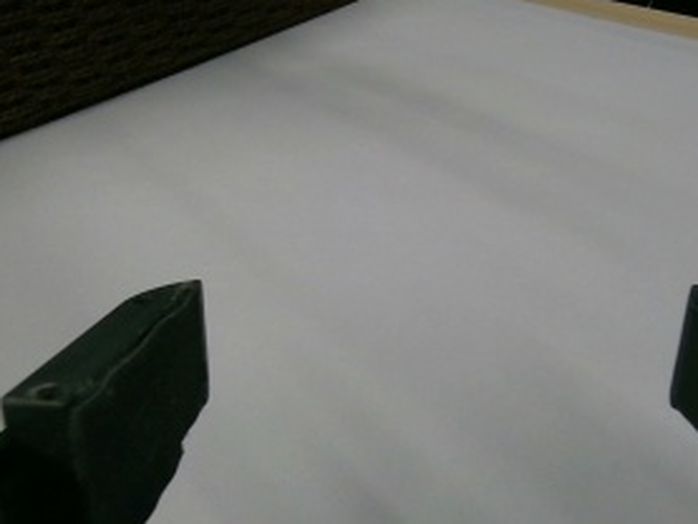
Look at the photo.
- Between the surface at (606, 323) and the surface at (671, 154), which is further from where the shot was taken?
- the surface at (671, 154)
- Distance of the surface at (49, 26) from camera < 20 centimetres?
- no
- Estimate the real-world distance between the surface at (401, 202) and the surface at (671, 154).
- approx. 14.5 centimetres
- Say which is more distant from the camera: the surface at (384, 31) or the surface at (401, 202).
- the surface at (384, 31)
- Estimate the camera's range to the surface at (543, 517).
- approx. 15.7 centimetres
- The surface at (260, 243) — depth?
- approx. 27.1 centimetres
